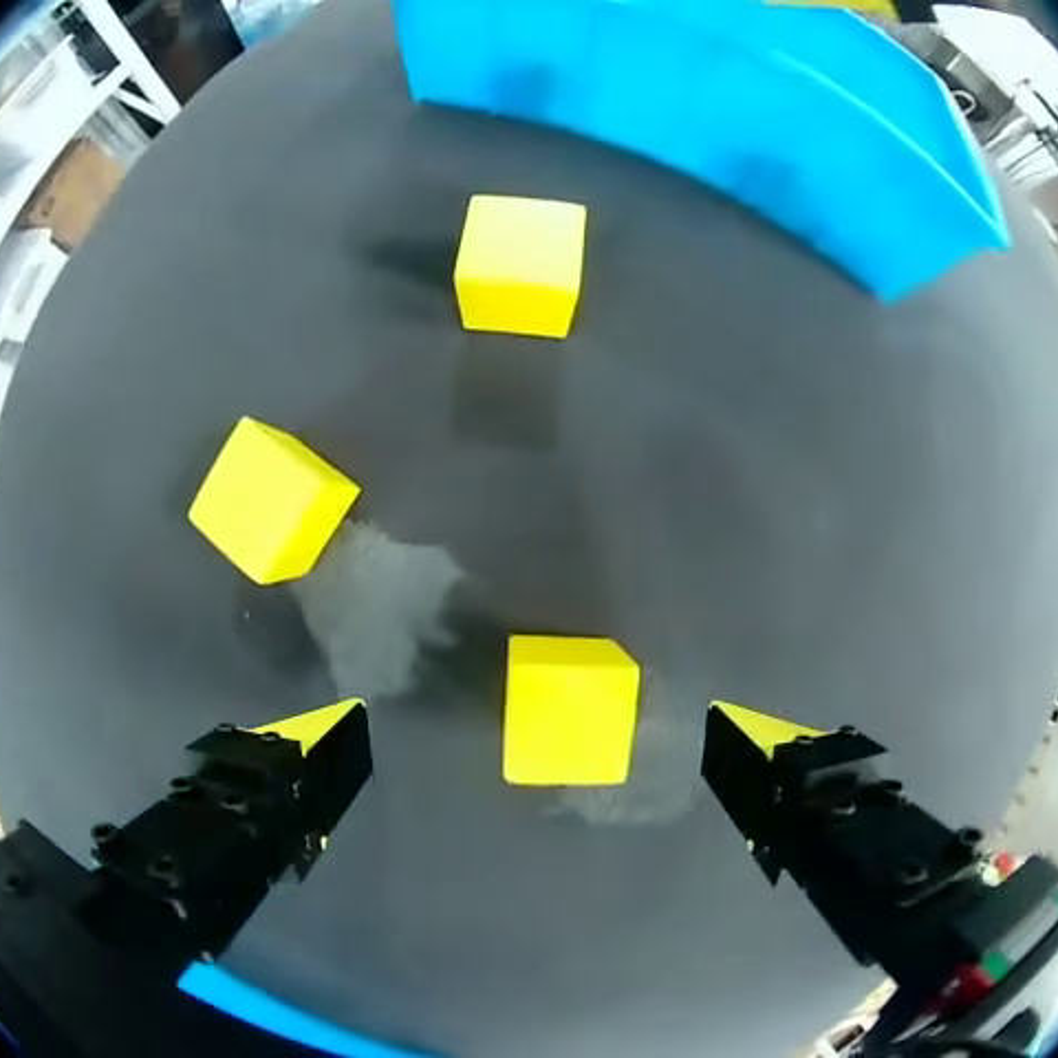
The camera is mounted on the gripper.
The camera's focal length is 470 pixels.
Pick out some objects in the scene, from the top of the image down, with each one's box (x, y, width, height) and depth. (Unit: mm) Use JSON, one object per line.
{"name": "yellow cube", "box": [454, 194, 132, 143], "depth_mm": 100}
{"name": "yellow cube", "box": [190, 417, 169, 167], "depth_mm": 96}
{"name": "yellow cube", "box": [503, 635, 136, 152], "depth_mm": 99}

